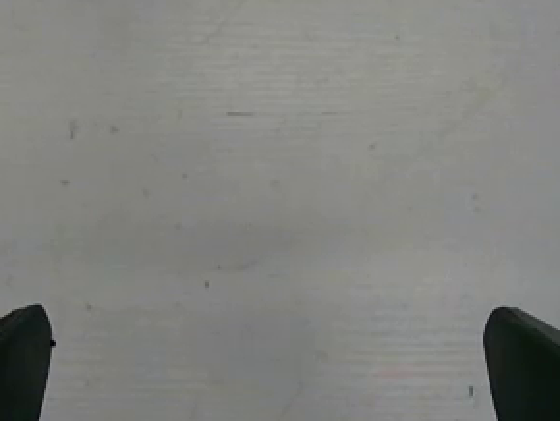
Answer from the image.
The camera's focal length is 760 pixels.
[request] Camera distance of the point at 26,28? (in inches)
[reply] about 11.2 inches
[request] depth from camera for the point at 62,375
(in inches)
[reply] about 11.5 inches
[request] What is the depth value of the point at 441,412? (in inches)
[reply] about 11.8 inches
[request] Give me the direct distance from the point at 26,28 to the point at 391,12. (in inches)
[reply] about 5.4 inches
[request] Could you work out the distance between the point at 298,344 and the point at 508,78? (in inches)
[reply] about 5.2 inches
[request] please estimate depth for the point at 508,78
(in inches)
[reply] about 11.6 inches
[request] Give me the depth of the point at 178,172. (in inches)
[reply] about 11.4 inches
